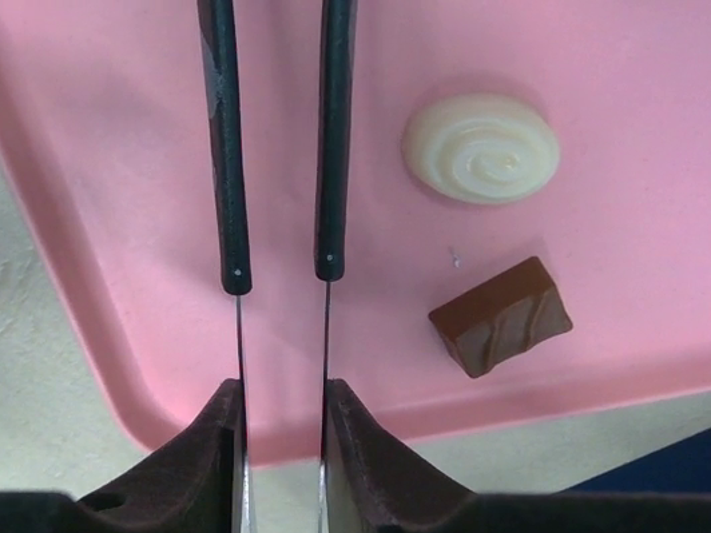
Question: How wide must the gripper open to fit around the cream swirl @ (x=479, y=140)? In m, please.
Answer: About 0.025 metres across.

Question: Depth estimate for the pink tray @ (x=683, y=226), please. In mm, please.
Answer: 167 millimetres.

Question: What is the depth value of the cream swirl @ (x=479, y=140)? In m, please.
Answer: 0.136 metres, roughly.

